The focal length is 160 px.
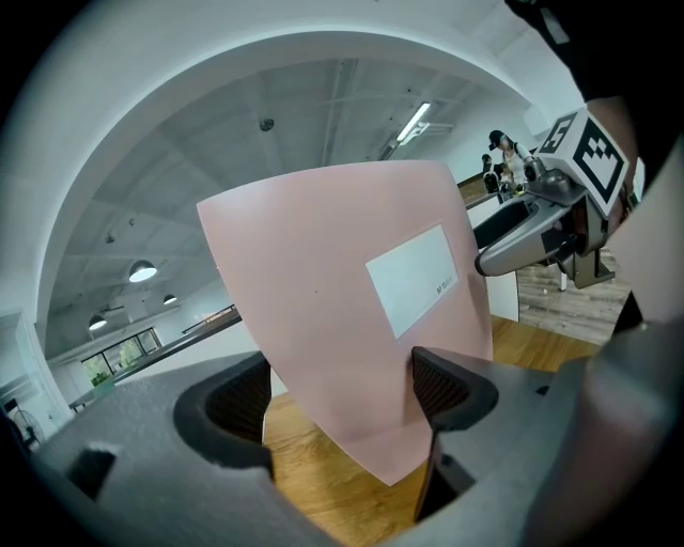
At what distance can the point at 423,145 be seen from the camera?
151.26 inches

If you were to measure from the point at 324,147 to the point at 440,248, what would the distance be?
13.804ft

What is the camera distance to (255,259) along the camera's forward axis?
0.078 metres

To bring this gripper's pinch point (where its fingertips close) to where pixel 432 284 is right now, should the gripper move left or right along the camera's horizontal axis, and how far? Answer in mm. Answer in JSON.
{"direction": "right", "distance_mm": 65}

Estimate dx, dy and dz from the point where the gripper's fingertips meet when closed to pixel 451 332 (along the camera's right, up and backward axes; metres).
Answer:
(0.091, -0.003, -0.013)

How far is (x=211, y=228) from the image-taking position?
71 millimetres

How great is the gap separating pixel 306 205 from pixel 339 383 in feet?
0.361

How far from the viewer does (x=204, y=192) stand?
8.791ft

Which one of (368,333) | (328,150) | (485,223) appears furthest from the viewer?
(328,150)

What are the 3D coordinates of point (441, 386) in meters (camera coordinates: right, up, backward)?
(0.053, -0.060, -0.065)

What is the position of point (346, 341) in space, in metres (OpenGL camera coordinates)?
(0.003, -0.043, -0.092)

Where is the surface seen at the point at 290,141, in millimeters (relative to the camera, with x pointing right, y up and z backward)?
(-1013, 2578, -2625)

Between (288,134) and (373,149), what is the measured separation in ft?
8.460

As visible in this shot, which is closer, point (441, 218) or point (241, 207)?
point (241, 207)

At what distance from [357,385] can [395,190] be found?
141mm

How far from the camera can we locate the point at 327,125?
249.8 cm

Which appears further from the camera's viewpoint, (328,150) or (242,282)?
(328,150)

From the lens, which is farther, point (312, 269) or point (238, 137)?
point (238, 137)

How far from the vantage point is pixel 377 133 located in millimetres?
3181

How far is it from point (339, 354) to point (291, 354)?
0.028 meters

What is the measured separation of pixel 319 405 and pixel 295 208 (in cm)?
12.0

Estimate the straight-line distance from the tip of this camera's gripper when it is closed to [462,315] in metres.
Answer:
0.110

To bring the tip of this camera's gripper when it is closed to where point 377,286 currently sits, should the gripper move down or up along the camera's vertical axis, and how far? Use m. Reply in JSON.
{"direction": "up", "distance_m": 0.043}

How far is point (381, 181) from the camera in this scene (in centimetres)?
10.9

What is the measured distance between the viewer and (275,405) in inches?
11.93

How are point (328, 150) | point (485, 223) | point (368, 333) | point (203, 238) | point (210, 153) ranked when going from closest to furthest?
point (368, 333)
point (485, 223)
point (210, 153)
point (328, 150)
point (203, 238)

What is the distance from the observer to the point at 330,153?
11.398 feet
